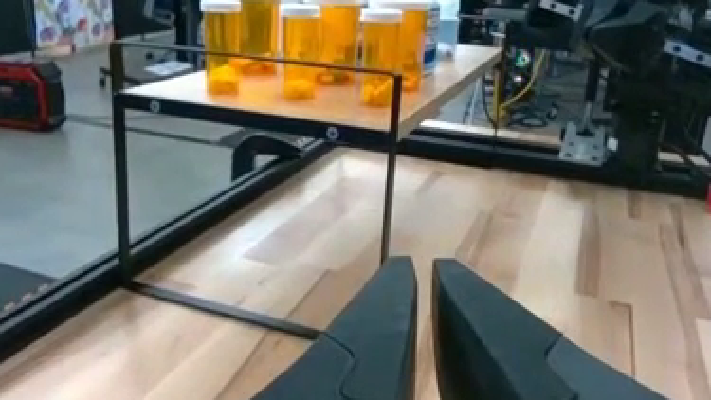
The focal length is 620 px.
Point (399,201) has a depth from the camera of 50 centimetres.
Weighing point (620,243) against point (82,8) for camera distance, the nearer is point (620,243).
Of point (76,323) and point (300,391), the more distant from the viewpoint is point (76,323).
Point (6,205) and point (78,29) differ in depth, and the closer of them is point (6,205).
distance from point (6,205) to point (399,201) is roughly 196 centimetres
